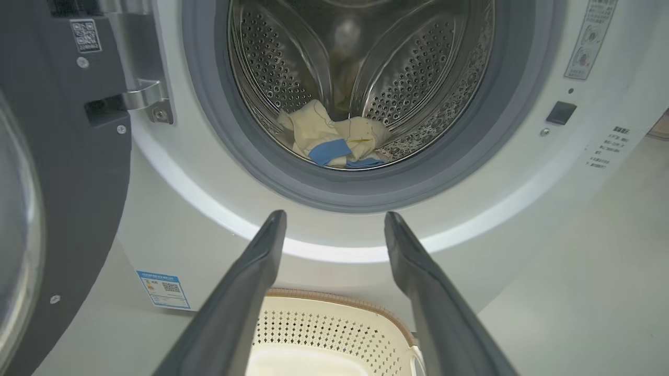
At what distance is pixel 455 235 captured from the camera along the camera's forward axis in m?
0.343

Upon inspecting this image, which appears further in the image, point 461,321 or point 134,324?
point 134,324

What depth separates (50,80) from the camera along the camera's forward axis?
0.149m

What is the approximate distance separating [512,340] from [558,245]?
484 millimetres

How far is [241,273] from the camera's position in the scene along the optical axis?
0.073 m

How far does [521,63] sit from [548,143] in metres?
0.099

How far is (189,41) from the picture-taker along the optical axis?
0.217 metres

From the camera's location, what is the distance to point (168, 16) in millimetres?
207

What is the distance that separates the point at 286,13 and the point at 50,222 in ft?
1.474

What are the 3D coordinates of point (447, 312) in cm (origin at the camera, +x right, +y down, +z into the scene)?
(2.9, 3.4, 6.5)

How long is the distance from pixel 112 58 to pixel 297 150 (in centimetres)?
23.4

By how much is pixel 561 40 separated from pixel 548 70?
2.6 cm

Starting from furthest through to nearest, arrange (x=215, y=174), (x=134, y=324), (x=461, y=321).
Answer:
(x=134, y=324)
(x=215, y=174)
(x=461, y=321)

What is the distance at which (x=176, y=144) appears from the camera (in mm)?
275

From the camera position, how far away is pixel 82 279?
0.713 feet

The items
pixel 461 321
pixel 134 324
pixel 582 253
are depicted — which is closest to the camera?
pixel 461 321

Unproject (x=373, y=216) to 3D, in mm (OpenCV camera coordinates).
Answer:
(52, 48, 342)

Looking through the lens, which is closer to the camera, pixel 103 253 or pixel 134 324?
pixel 103 253

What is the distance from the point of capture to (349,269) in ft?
1.235

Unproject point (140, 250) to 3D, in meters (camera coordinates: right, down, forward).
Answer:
(-0.272, 0.097, 0.352)

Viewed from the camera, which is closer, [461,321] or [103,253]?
[461,321]

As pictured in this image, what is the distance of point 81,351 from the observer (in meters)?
0.390

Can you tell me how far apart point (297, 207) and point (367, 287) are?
179 mm
